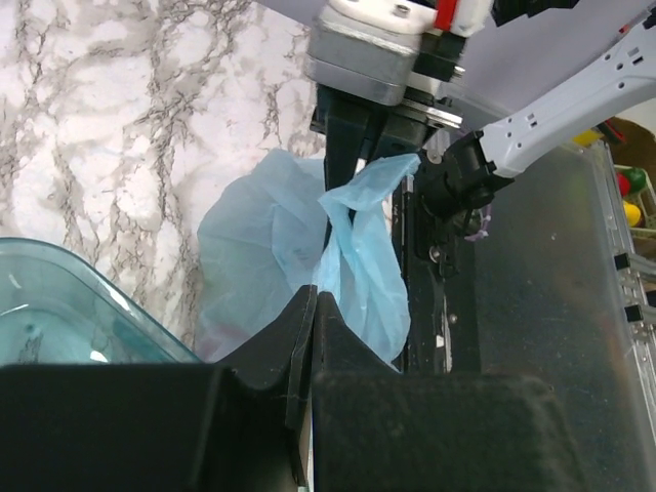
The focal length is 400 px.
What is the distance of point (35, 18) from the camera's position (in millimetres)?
469

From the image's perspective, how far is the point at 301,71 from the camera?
0.626 metres

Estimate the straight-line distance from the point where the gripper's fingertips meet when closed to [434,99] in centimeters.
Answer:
12.7

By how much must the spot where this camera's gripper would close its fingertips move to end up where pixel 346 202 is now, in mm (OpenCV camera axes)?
(14, -42, 45)

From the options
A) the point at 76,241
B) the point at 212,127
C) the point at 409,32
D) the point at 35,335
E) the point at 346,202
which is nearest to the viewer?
the point at 409,32

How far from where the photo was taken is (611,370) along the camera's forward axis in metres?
0.695

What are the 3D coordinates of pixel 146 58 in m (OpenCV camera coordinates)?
(-0.239, -0.248, 0.514)

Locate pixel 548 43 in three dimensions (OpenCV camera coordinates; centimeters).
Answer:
(38.1, -36.2, 69.3)

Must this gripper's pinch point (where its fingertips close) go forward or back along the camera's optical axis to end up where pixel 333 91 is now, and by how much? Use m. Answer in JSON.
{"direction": "forward", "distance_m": 0.054}

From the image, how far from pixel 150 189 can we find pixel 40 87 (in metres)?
0.163

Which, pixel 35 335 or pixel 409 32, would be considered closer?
pixel 409 32

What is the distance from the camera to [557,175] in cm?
83.4

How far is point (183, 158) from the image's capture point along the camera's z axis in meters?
0.489

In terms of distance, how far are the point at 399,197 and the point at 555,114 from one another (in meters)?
0.246

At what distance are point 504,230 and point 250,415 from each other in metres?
0.728

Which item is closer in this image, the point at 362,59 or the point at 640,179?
the point at 362,59

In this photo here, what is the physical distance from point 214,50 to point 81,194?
28.3 cm

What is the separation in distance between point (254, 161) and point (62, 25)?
0.910ft

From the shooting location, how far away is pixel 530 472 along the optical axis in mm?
28

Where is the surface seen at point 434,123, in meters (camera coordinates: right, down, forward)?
(0.055, -0.068, 0.215)

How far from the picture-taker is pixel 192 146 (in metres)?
0.500

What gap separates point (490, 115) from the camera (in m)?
0.802

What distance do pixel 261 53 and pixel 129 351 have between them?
18.05 inches

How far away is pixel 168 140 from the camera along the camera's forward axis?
48.8 cm

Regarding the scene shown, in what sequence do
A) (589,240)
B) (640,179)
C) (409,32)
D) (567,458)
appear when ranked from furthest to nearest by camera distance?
(640,179), (589,240), (409,32), (567,458)

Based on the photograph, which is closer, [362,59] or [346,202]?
[362,59]

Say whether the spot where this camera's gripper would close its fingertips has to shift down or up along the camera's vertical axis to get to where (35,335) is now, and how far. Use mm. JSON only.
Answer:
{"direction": "down", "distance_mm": 59}
